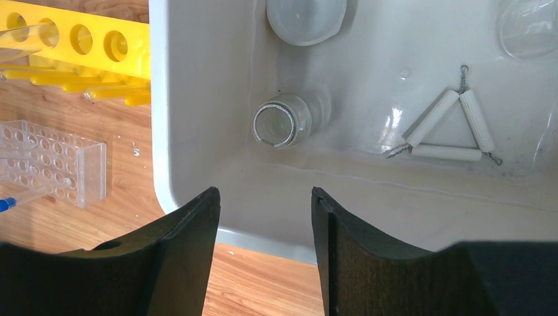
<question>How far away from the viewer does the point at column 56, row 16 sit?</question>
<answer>Depth: 21.5 cm.</answer>
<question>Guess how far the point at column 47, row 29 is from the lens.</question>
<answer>About 22.2 cm from the camera.</answer>
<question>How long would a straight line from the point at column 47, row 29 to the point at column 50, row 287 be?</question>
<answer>Straight line: 26.2 cm.</answer>
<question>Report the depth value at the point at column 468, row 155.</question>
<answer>It's about 24.2 cm away.</answer>
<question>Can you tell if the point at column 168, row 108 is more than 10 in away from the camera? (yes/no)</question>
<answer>no</answer>
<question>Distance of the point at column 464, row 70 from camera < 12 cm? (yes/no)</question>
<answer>no</answer>
